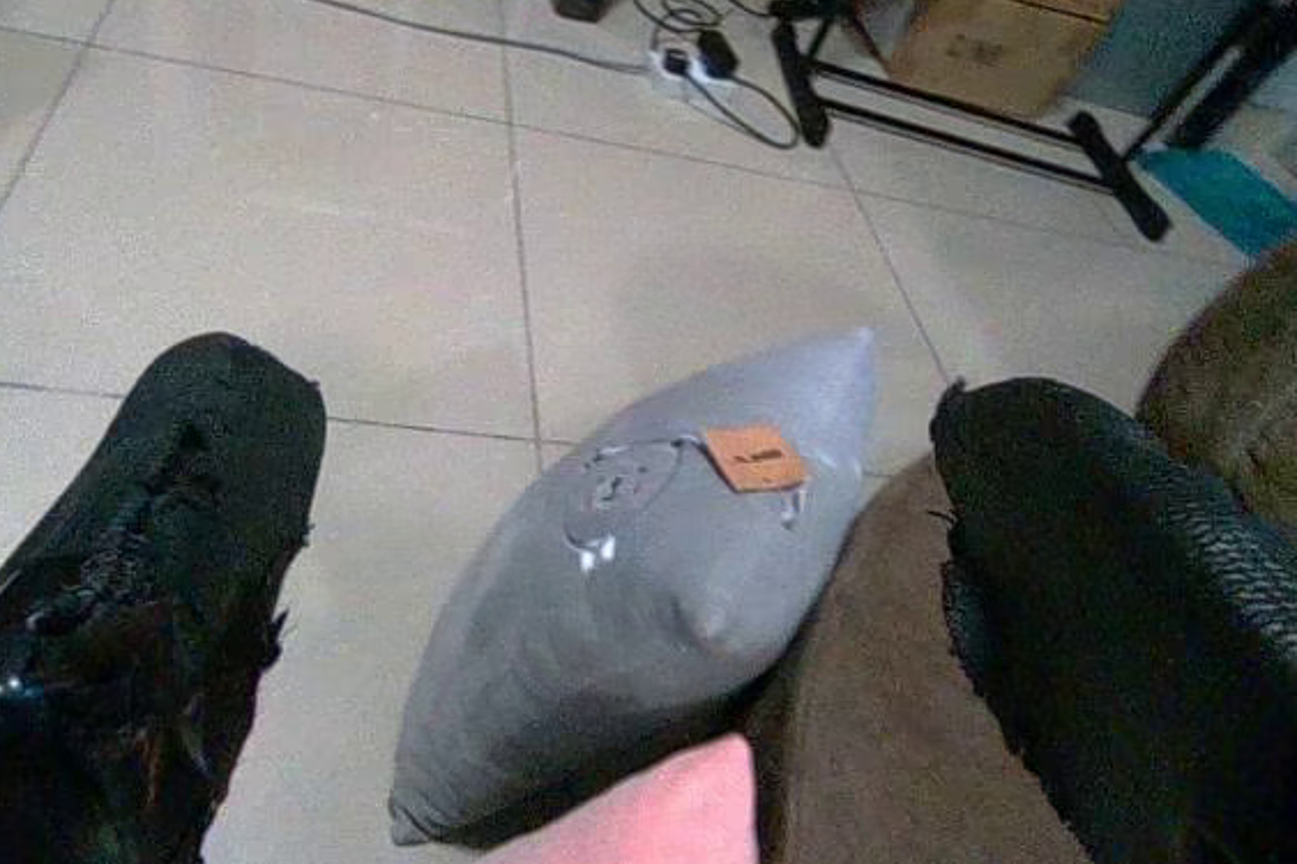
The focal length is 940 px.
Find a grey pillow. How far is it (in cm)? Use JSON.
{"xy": [632, 567], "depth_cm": 44.5}
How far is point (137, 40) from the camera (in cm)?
121.6
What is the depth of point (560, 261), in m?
1.129
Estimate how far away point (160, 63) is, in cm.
119.5
